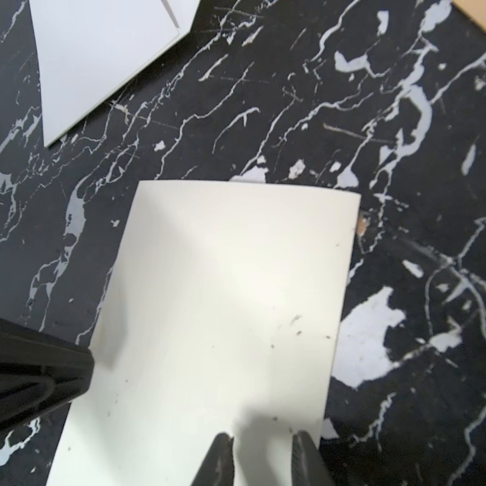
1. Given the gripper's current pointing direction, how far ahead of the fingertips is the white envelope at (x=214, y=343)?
Around 2.7 centimeters
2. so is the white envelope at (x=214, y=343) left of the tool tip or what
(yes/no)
Yes
